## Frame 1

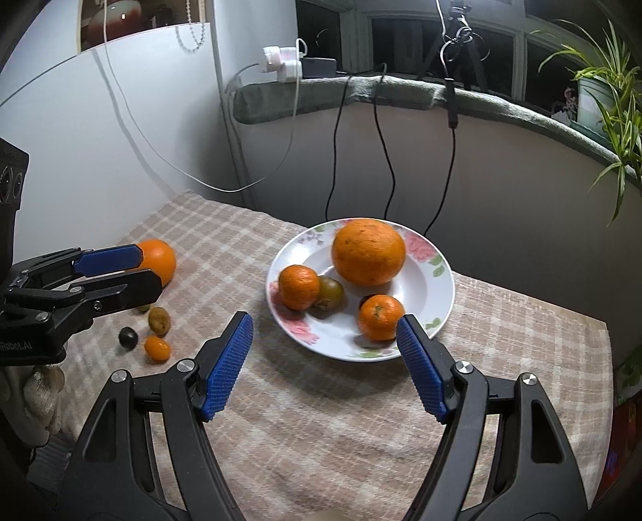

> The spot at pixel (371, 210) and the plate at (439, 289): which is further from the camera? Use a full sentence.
Comparing how far the spot at pixel (371, 210) and the plate at (439, 289) are from the camera, the farther is the spot at pixel (371, 210).
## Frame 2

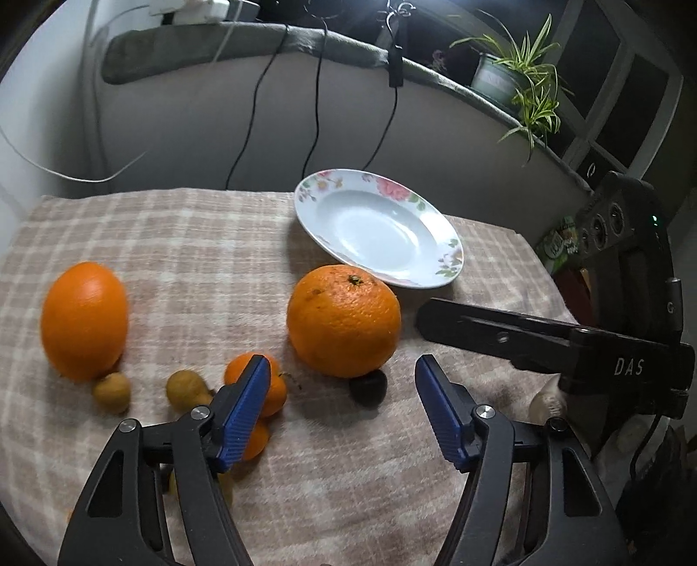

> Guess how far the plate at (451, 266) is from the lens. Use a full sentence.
The plate at (451, 266) has a depth from the camera of 238 mm.
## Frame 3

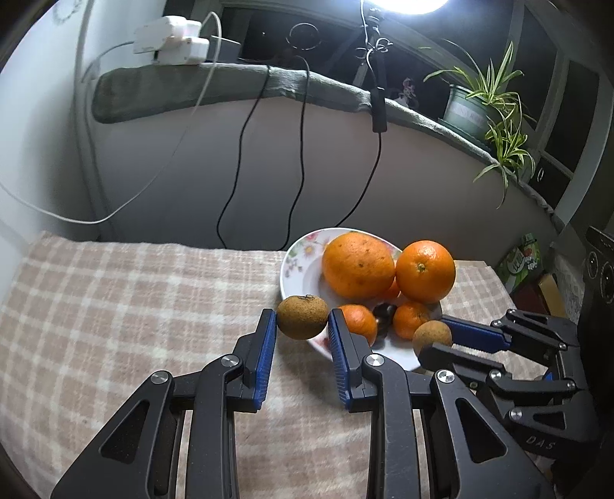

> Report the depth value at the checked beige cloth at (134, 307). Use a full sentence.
The camera depth at the checked beige cloth at (134, 307) is 175 mm.
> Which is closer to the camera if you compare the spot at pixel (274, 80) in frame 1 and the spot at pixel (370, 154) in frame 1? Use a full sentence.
Between the spot at pixel (274, 80) in frame 1 and the spot at pixel (370, 154) in frame 1, the lens is nearest to the spot at pixel (370, 154) in frame 1.
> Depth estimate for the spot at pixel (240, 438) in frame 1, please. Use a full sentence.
The spot at pixel (240, 438) in frame 1 appears at a camera distance of 143 mm.
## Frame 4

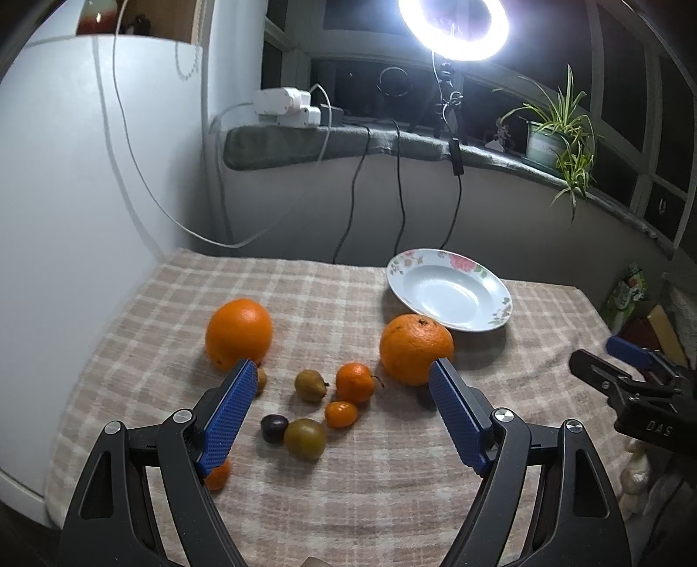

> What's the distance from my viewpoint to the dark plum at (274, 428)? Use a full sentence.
The camera is separated from the dark plum at (274, 428) by 183 mm.
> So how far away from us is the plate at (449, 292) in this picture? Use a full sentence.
The image puts the plate at (449, 292) at a depth of 357 mm.
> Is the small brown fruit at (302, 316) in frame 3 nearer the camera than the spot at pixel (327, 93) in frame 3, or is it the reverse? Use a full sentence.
From the camera's viewpoint, the closer of the small brown fruit at (302, 316) in frame 3 and the spot at pixel (327, 93) in frame 3 is the small brown fruit at (302, 316) in frame 3.
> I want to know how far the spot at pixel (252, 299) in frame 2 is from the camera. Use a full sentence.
The spot at pixel (252, 299) in frame 2 lies at roughly 189 mm from the camera.
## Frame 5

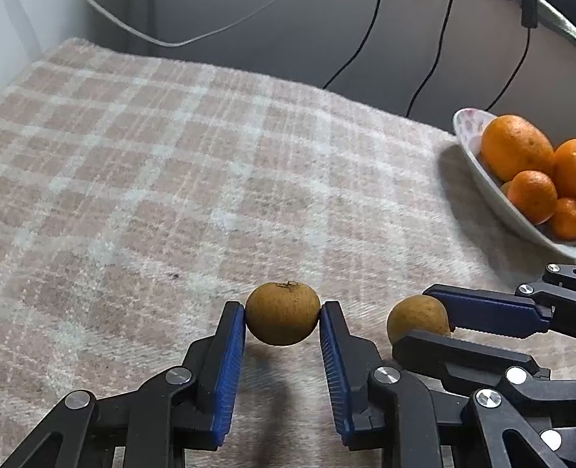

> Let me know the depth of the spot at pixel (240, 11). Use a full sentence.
The spot at pixel (240, 11) sits 344 mm from the camera.
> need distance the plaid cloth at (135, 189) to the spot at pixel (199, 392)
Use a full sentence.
Measured point to point, the plaid cloth at (135, 189) and the spot at pixel (199, 392) are 122 mm apart.
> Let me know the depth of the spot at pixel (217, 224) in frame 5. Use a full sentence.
From where the picture was taken, the spot at pixel (217, 224) in frame 5 is about 165 mm away.
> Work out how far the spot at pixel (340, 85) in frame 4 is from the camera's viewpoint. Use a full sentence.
The camera sees the spot at pixel (340, 85) in frame 4 at a depth of 942 mm.
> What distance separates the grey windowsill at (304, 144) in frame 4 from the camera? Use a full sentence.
The camera sees the grey windowsill at (304, 144) in frame 4 at a depth of 427 mm.
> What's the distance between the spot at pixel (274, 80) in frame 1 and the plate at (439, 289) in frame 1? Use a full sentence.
A string stretched from the spot at pixel (274, 80) in frame 1 to the plate at (439, 289) in frame 1 would measure 502 mm.
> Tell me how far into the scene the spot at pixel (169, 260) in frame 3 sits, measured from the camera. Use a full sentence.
The camera is separated from the spot at pixel (169, 260) in frame 3 by 221 mm.
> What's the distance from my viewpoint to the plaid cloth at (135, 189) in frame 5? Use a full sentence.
Looking through the camera, the plaid cloth at (135, 189) in frame 5 is about 163 mm away.
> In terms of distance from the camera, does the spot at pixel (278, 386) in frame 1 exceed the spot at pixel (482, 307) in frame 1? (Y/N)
N
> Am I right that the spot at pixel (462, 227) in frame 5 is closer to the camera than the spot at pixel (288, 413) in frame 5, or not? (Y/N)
N
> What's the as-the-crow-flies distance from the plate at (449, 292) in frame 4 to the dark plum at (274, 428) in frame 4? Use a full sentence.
The distance of the plate at (449, 292) in frame 4 from the dark plum at (274, 428) in frame 4 is about 286 mm.
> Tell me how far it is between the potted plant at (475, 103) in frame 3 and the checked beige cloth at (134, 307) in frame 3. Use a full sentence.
A string stretched from the potted plant at (475, 103) in frame 3 to the checked beige cloth at (134, 307) in frame 3 would measure 654 mm.
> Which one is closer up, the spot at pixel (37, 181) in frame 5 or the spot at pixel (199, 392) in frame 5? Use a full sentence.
Of the spot at pixel (37, 181) in frame 5 and the spot at pixel (199, 392) in frame 5, the lower depth value goes to the spot at pixel (199, 392) in frame 5.
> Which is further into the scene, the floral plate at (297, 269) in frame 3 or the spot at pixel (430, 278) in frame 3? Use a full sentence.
As for the floral plate at (297, 269) in frame 3 and the spot at pixel (430, 278) in frame 3, the farther away is the floral plate at (297, 269) in frame 3.
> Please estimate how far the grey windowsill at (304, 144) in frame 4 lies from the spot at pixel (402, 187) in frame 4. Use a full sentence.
The direct distance between the grey windowsill at (304, 144) in frame 4 and the spot at pixel (402, 187) in frame 4 works out to 195 mm.
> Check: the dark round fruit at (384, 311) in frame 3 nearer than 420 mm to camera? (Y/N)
Y
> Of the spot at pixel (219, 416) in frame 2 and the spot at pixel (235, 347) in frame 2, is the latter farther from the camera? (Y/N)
Y
